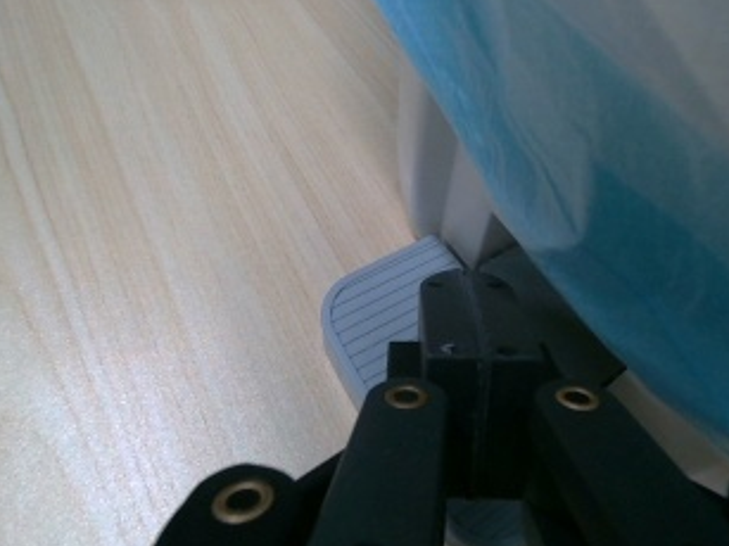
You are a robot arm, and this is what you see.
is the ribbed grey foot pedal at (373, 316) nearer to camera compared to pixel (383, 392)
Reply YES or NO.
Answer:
NO.
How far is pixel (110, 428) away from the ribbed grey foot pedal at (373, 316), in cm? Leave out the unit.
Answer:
6
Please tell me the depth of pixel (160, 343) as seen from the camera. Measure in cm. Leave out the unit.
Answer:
12
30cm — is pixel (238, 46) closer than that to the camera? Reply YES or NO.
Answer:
YES.
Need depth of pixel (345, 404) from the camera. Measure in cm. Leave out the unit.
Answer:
12
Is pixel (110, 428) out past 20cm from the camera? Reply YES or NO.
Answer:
NO.
